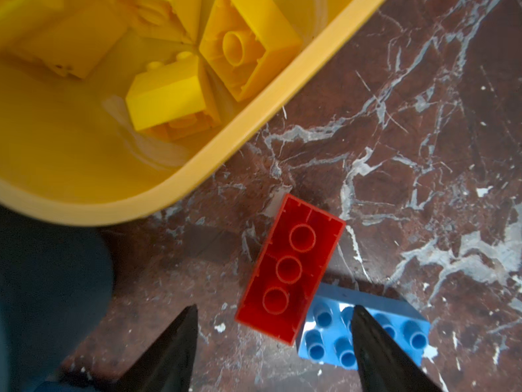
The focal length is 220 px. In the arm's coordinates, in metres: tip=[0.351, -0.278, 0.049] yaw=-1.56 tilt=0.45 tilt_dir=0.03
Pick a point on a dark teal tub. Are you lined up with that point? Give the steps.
Dark teal tub: pixel (44, 270)
Spot straight below the gripper: (272, 302)
Offset right in the picture ≈ -0.086 m
Offset up in the picture ≈ 0.024 m
Picture right, in the arm's axes = (cos(yaw), sin(yaw)) = (cos(-1.56), sin(-1.56)) = (0.011, -1.000)
Picture up, in the arm's axes = (-sin(yaw), cos(yaw)) = (1.000, 0.011)
Move = offset right × picture right + offset up × picture up = -0.086 × (0.011, -1.000) + 0.024 × (1.000, 0.011) = (0.023, 0.086) m
Target = tip + move = (0.351, -0.278) + (0.023, 0.086) = (0.374, -0.192) m
Length of the move = √(0.023² + 0.086²) = 0.089 m
Lined up (within 0.02 m)? 0.089 ≥ 0.02, so no
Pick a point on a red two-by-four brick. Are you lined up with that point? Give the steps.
Red two-by-four brick: pixel (289, 266)
Spot straight below the gripper: (272, 302)
Offset right in the picture ≈ 0.008 m
Offset up in the picture ≈ 0.016 m
Picture right, in the arm's axes = (cos(yaw), sin(yaw)) = (cos(-1.56), sin(-1.56)) = (0.011, -1.000)
Picture up, in the arm's axes = (-sin(yaw), cos(yaw)) = (1.000, 0.011)
Move = offset right × picture right + offset up × picture up = 0.008 × (0.011, -1.000) + 0.016 × (1.000, 0.011) = (0.016, -0.008) m
Target = tip + move = (0.351, -0.278) + (0.016, -0.008) = (0.367, -0.286) m
Length of the move = √(0.016² + (-0.008)²) = 0.018 m
Lined up (within 0.02 m)? 0.018 < 0.02, so yes
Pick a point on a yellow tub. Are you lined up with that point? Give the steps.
Yellow tub: pixel (267, 98)
Spot straight below the gripper: (272, 302)
Offset right in the picture ≈ -0.001 m
Offset up in the picture ≈ 0.075 m
Picture right, in the arm's axes = (cos(yaw), sin(yaw)) = (cos(-1.56), sin(-1.56)) = (0.011, -1.000)
Picture up, in the arm's axes = (-sin(yaw), cos(yaw)) = (1.000, 0.011)
Move = offset right × picture right + offset up × picture up = -0.001 × (0.011, -1.000) + 0.075 × (1.000, 0.011) = (0.075, 0.002) m
Target = tip + move = (0.351, -0.278) + (0.075, 0.002) = (0.426, -0.276) m
Length of the move = √(0.075² + 0.002²) = 0.075 m
Lined up (within 0.02 m)? 0.075 ≥ 0.02, so no
